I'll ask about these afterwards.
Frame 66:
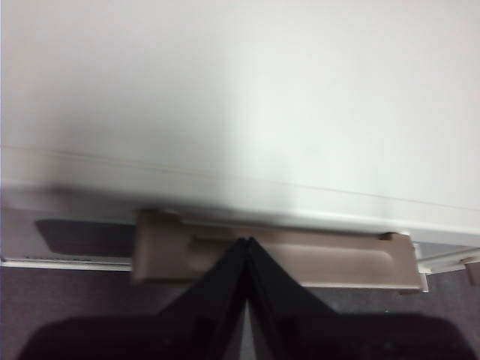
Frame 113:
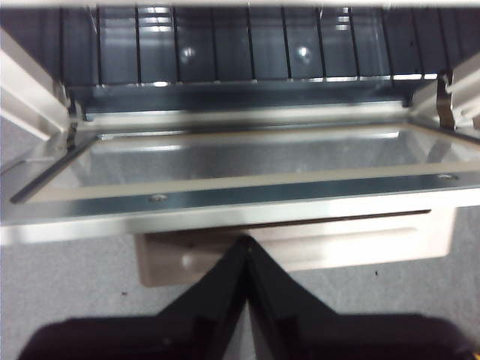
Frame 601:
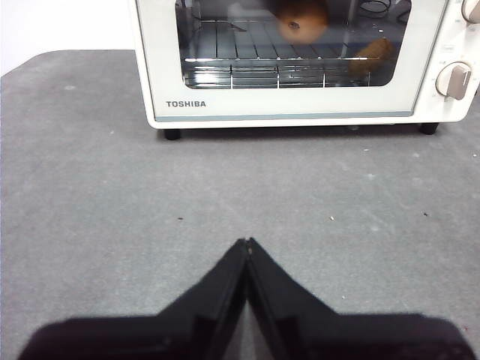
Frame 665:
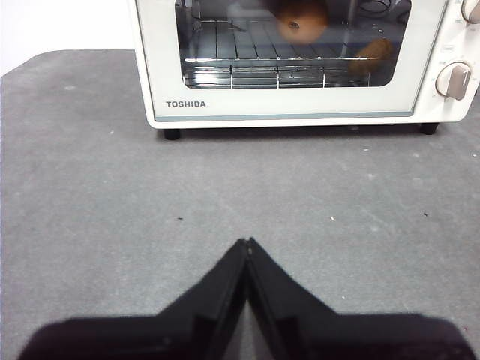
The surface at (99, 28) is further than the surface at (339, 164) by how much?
32.0cm

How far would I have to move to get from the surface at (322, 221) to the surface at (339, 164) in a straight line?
9.8cm

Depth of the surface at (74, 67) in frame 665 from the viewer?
61.6cm

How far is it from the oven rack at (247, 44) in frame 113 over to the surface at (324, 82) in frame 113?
6.7cm

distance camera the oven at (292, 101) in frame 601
37.9cm

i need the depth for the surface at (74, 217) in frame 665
30.0cm

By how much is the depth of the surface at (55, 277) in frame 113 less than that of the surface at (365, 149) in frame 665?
11.2cm

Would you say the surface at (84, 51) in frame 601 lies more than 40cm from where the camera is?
Yep

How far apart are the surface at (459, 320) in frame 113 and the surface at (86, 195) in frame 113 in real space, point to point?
33.5cm

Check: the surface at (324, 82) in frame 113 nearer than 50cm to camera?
Yep

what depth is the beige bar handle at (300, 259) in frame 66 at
14.6cm

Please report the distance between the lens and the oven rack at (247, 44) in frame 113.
26.5cm

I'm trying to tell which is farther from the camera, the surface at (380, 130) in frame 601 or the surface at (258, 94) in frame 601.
The surface at (380, 130) in frame 601

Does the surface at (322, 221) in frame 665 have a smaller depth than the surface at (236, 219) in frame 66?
Nope

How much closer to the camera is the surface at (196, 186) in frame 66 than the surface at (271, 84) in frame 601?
23.6cm

